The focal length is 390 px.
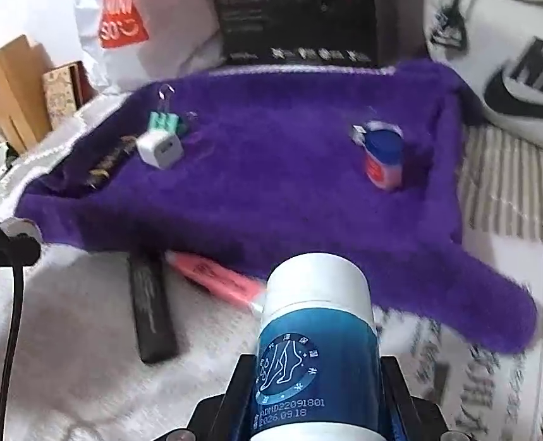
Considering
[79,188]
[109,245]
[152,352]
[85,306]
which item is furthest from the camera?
[79,188]

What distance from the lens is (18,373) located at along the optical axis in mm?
198

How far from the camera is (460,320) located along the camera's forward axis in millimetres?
161

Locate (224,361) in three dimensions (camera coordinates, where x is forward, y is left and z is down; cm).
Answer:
(18.5, 2.5, 7.0)

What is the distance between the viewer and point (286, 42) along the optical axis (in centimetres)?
45.1

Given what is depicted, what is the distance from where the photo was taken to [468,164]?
26.3cm

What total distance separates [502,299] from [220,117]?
31.0 centimetres

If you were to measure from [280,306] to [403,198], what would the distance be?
0.16 m

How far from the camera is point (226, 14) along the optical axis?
457 mm

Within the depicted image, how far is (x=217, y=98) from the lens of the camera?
38.8 centimetres

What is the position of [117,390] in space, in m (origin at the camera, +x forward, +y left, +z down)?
(0.181, 0.084, 0.087)

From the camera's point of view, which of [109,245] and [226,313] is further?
[109,245]

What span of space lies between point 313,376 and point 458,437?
1.45 inches

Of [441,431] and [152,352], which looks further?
[152,352]

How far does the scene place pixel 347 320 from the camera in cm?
10.0

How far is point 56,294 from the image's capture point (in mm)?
248

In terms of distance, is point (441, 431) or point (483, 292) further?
point (483, 292)

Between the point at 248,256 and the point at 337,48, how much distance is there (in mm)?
323

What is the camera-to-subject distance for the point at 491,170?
0.839ft

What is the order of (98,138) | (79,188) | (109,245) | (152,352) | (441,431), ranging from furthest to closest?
(98,138) → (79,188) → (109,245) → (152,352) → (441,431)

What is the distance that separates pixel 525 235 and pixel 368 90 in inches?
7.34

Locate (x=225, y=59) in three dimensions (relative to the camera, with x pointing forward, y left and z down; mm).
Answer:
(508, 67, -225)
